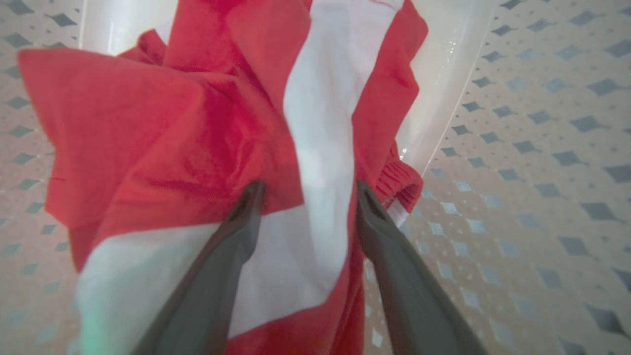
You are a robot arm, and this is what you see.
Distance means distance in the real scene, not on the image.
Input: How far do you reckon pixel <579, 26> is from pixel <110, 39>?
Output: 205 mm.
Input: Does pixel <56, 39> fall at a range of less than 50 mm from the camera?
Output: No.
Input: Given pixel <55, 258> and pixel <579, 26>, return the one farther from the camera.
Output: Pixel <55, 258>.
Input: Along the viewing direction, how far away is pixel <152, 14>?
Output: 122 mm.
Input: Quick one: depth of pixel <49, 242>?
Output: 107 mm.
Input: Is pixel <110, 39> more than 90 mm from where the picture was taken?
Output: Yes.
